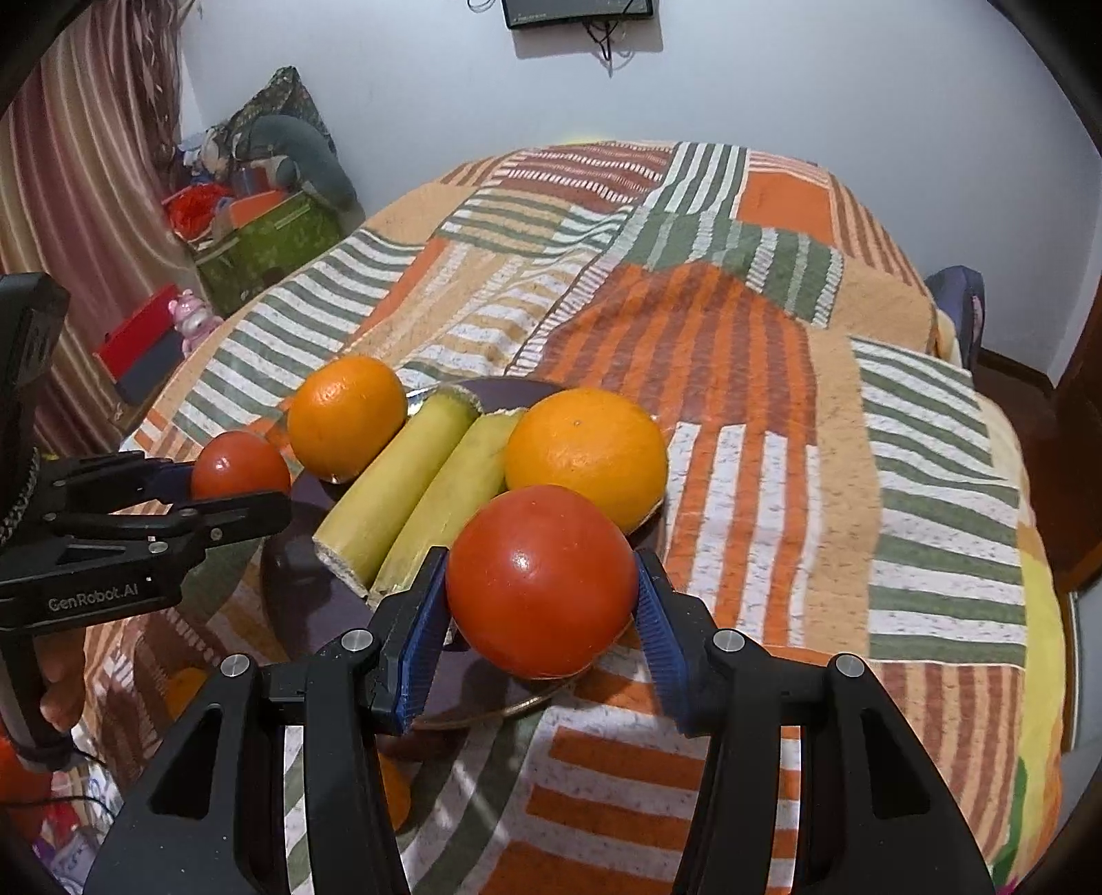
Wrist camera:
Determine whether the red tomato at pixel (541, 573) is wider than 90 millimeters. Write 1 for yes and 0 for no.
0
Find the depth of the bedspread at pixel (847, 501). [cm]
15.7 centimeters from the camera.
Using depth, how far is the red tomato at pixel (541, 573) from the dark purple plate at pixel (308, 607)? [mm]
Around 135 millimeters.
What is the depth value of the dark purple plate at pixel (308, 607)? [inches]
Approximately 6.4 inches.
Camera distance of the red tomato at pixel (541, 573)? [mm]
Somewhere near 89 millimeters.
